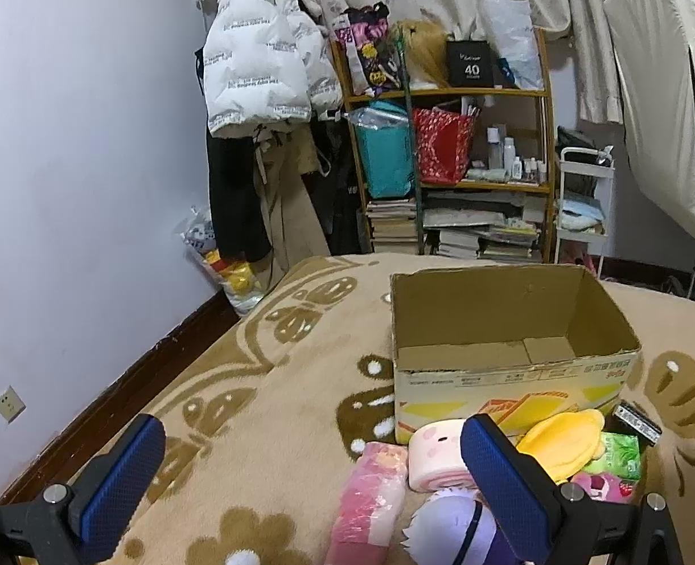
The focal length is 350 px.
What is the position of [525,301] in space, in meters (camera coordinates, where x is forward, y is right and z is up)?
(0.381, 0.213, -0.018)

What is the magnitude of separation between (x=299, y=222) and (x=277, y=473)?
1.039 metres

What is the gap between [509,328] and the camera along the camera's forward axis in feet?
1.325

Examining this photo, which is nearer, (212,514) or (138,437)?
(138,437)

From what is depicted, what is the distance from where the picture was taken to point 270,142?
42.93 inches

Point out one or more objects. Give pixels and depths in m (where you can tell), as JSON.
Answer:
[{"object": "beige flowered blanket", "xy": [262, 388], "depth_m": 0.408}, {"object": "yellow plush", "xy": [564, 444], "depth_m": 0.229}, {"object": "white-haired purple doll", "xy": [455, 538], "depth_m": 0.196}, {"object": "pink roll plush", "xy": [437, 454], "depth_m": 0.261}, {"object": "pink pack", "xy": [366, 507], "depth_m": 0.248}, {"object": "magenta bear", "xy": [599, 484]}]

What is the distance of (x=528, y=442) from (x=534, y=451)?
0.085ft

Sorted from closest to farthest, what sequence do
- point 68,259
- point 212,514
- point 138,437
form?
point 138,437 → point 212,514 → point 68,259

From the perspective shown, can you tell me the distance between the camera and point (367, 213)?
1.250m

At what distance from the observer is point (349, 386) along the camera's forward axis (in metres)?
0.395

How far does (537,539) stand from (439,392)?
0.218m

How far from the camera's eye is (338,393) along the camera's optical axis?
38.7cm

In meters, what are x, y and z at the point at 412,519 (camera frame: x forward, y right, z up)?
(0.250, 0.062, -0.202)

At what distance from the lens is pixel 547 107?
0.875m

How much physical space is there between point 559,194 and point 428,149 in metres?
0.468

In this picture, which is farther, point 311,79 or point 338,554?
point 311,79

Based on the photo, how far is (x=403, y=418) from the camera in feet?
0.960

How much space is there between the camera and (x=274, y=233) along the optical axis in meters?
1.256
